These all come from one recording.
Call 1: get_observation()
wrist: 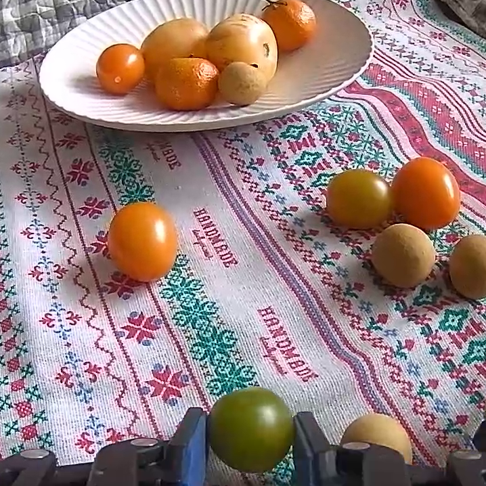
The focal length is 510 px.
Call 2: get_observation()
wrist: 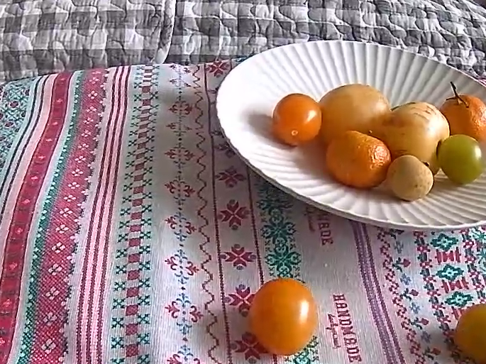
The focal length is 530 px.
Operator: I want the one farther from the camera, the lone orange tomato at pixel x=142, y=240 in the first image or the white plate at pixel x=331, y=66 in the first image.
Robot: The white plate
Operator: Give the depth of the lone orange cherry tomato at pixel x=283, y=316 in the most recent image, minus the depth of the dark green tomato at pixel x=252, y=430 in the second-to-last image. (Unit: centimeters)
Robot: 9.0 cm
